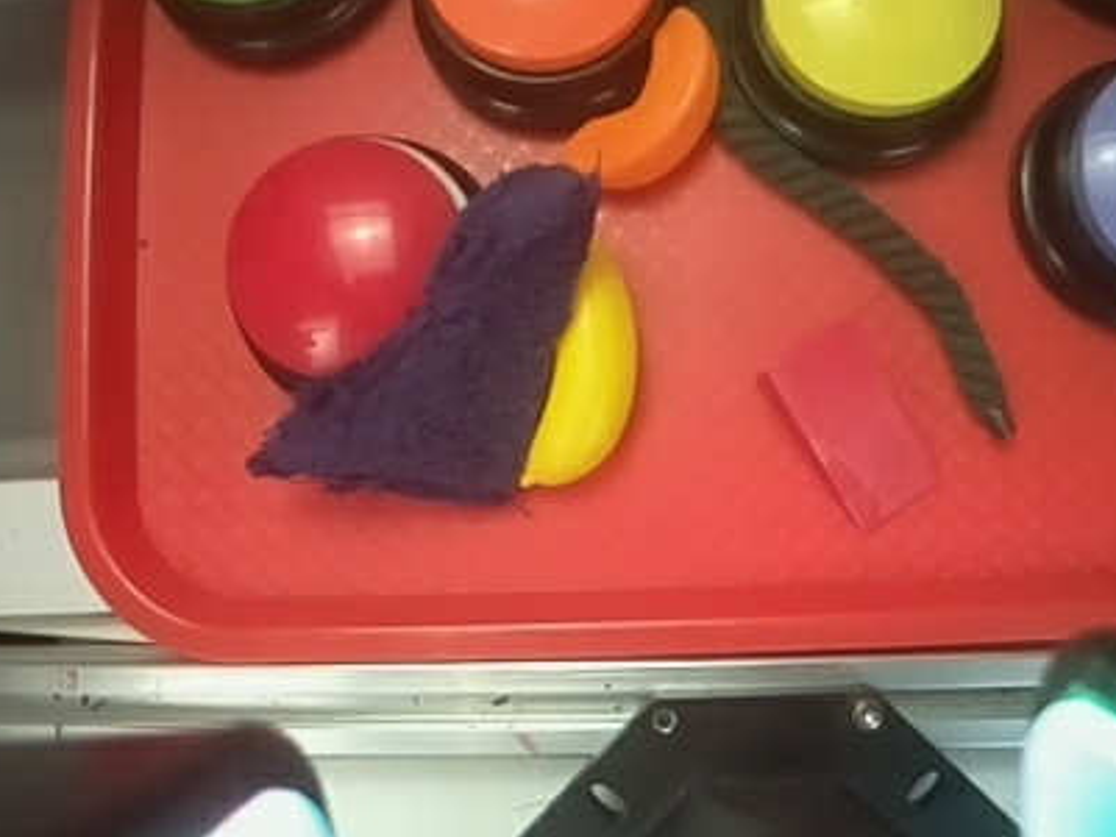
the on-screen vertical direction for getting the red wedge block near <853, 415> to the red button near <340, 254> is up
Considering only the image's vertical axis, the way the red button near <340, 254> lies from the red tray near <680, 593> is up.
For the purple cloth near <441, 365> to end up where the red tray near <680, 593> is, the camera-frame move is 6.5 centimeters to the right, 6.8 centimeters down and 3.9 centimeters forward.
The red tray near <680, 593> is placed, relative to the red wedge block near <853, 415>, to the left in this shot.
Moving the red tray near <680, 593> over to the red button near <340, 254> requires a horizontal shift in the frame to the left.
